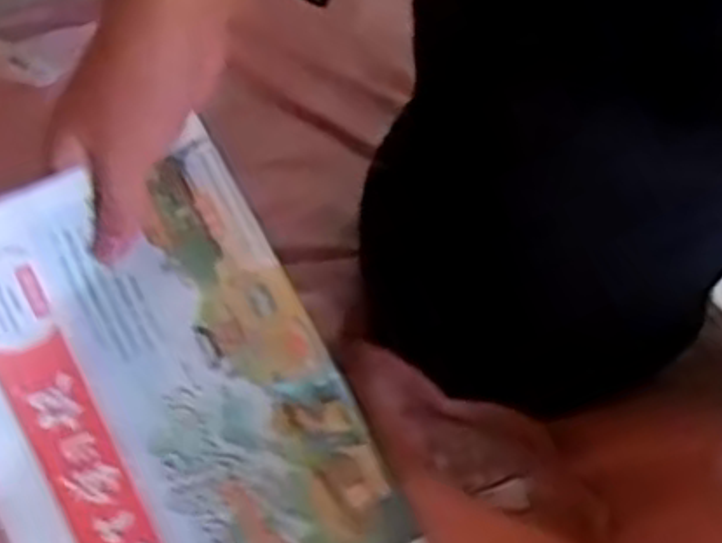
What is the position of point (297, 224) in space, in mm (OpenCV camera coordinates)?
(-46, -34, 718)

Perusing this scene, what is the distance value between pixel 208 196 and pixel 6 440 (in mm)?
166

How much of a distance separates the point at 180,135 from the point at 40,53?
0.296m

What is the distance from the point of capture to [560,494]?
546mm

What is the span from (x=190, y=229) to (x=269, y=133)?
244 mm

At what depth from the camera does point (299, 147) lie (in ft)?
2.504

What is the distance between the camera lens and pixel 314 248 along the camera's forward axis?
0.714 meters

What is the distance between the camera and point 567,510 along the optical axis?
1.758 ft

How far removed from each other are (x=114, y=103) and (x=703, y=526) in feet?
1.183

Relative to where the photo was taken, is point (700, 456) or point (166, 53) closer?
point (166, 53)

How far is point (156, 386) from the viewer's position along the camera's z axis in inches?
20.96

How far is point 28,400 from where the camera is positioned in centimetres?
51.5

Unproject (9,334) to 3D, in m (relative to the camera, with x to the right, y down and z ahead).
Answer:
(-0.183, 0.033, 0.512)

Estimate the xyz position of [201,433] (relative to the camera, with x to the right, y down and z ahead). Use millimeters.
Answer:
(-85, 86, 529)

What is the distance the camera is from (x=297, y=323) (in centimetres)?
53.3

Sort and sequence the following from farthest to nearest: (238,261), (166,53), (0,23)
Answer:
(0,23), (238,261), (166,53)

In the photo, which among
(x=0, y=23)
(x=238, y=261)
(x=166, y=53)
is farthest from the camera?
(x=0, y=23)

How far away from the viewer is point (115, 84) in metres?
0.488

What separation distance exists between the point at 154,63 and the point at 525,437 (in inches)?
11.59

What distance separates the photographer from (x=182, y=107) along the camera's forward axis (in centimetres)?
50.8

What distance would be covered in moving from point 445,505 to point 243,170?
30.6 cm

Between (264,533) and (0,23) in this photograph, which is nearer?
(264,533)
